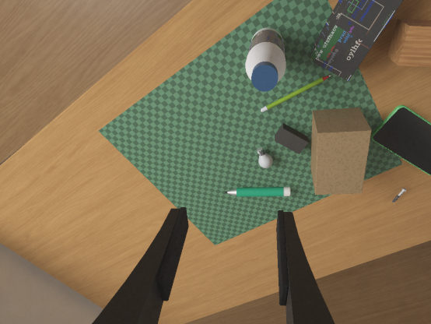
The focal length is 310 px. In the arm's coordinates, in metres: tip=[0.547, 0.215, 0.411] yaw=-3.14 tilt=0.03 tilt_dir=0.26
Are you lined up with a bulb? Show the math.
Bulb: at (264, 158)
Spot straight below the gripper: (262, 25)
Offset right in the image ~ 0.012 m
Offset up in the image ~ -0.211 m
Image right, in the arm's axes = (cos(yaw), sin(yaw)) = (cos(-3.14), sin(-3.14)) = (-1.000, -0.002)
Image up, in the arm's axes = (-sin(yaw), cos(yaw)) = (0.002, -1.000)
Move = offset right * image right + offset up * image up = 0.012 * (-1.000, -0.002) + (-0.211) * (0.002, -1.000) = (-0.012, 0.211) m
Goal = tip + move = (0.547, 0.215) + (-0.012, 0.211) = (0.535, 0.426) m
Length of the move = sqrt((-0.012)**2 + 0.211**2) = 0.211 m
Lined up (within 0.02 m)? 0.211 >= 0.02, so no
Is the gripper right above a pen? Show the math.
Pen: at (294, 93)
Spot straight below the gripper: (262, 25)
Offset right in the image ~ 0.054 m
Offset up in the image ~ -0.097 m
Image right, in the arm's axes = (cos(yaw), sin(yaw)) = (cos(-3.14), sin(-3.14)) = (-1.000, -0.002)
Image up, in the arm's axes = (-sin(yaw), cos(yaw)) = (0.002, -1.000)
Move = offset right * image right + offset up * image up = 0.054 * (-1.000, -0.002) + (-0.097) * (0.002, -1.000) = (-0.054, 0.097) m
Goal = tip + move = (0.547, 0.215) + (-0.054, 0.097) = (0.493, 0.312) m
Length of the move = sqrt((-0.054)**2 + 0.097**2) = 0.111 m
Lined up (within 0.02 m)? 0.111 >= 0.02, so no
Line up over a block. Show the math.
Block: at (291, 139)
Spot straight below the gripper: (262, 25)
Offset right in the image ~ 0.055 m
Offset up in the image ~ -0.170 m
Image right, in the arm's axes = (cos(yaw), sin(yaw)) = (cos(-3.14), sin(-3.14)) = (-1.000, -0.002)
Image up, in the arm's axes = (-sin(yaw), cos(yaw)) = (0.002, -1.000)
Move = offset right * image right + offset up * image up = 0.055 * (-1.000, -0.002) + (-0.170) * (0.002, -1.000) = (-0.055, 0.170) m
Goal = tip + move = (0.547, 0.215) + (-0.055, 0.170) = (0.492, 0.385) m
Length of the move = sqrt((-0.055)**2 + 0.170**2) = 0.179 m
Already lined up (within 0.02 m)? 0.179 >= 0.02, so no
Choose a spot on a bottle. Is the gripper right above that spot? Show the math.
Bottle: at (266, 59)
Spot straight below the gripper: (262, 25)
Offset right in the image ~ 0.009 m
Offset up in the image ~ -0.013 m
Image right, in the arm's axes = (cos(yaw), sin(yaw)) = (cos(-3.14), sin(-3.14)) = (-1.000, -0.002)
Image up, in the arm's axes = (-sin(yaw), cos(yaw)) = (0.002, -1.000)
Move = offset right * image right + offset up * image up = 0.009 * (-1.000, -0.002) + (-0.013) * (0.002, -1.000) = (-0.009, 0.013) m
Goal = tip + move = (0.547, 0.215) + (-0.009, 0.013) = (0.538, 0.228) m
Length of the move = sqrt((-0.009)**2 + 0.013**2) = 0.016 m
Lined up (within 0.02 m)? 0.016 < 0.02, so yes
